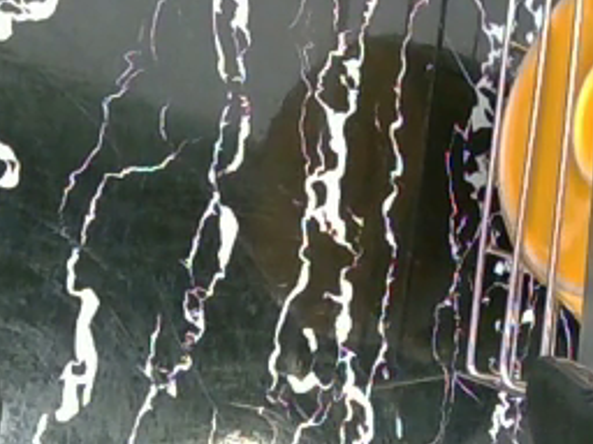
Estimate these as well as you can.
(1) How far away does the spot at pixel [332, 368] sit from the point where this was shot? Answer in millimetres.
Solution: Approximately 422 millimetres
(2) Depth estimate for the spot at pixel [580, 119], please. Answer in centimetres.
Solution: Approximately 40.8 centimetres
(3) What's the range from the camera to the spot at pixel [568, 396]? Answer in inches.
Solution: Approximately 5.2 inches
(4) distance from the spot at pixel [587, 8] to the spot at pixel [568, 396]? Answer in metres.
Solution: Approximately 0.327 metres
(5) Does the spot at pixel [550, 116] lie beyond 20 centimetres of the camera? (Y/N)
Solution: Y
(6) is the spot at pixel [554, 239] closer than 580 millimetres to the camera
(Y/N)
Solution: Y
